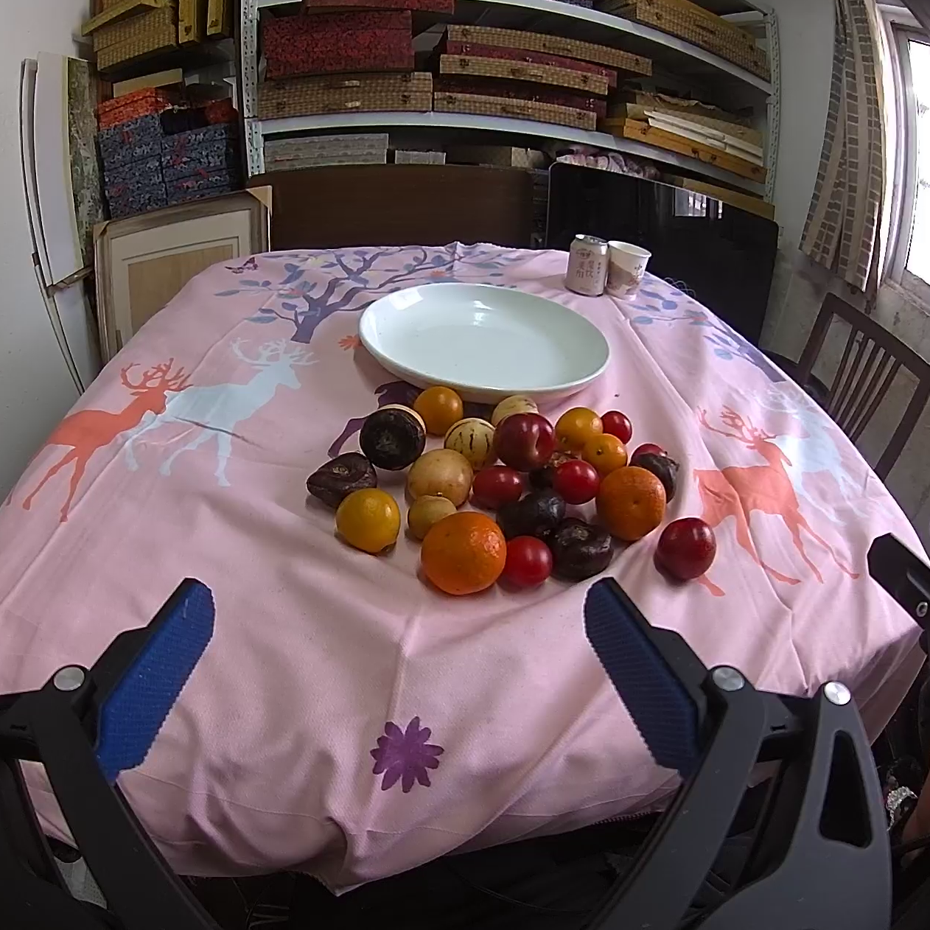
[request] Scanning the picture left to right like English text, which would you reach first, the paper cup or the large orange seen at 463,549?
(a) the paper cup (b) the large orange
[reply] (b) the large orange
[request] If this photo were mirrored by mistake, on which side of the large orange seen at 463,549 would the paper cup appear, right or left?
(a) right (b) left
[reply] (b) left
